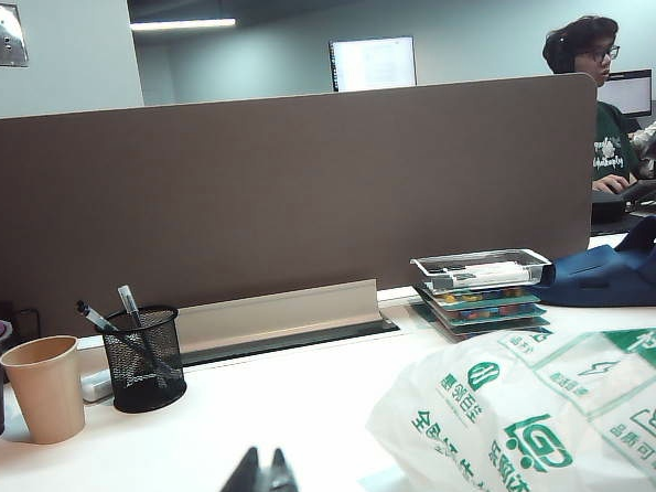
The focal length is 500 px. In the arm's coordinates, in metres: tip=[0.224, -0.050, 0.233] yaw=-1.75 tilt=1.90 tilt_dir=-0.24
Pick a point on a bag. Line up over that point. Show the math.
Bag: pixel (525, 429)
Going straight down, the gripper lands: below the image
Error right in the image ≈ 0.107 m
Error up in the image ≈ 0.150 m
Image right, in the arm's axes = (cos(yaw), sin(yaw)) = (cos(-1.75), sin(-1.75)) = (-0.178, -0.984)
Image up, in the arm's axes = (-sin(yaw), cos(yaw)) = (0.984, -0.178)
Move = error right × image right + error up × image up = 0.107 × (-0.178, -0.984) + 0.150 × (0.984, -0.178) = (0.129, -0.132) m
New position = tip + move = (0.224, -0.050) + (0.129, -0.132) = (0.353, -0.182) m
Distance to move = √(0.129² + (-0.132)²) = 0.185 m
Lined up before the move (within 0.02 m)? 0.185 ≥ 0.02, so no
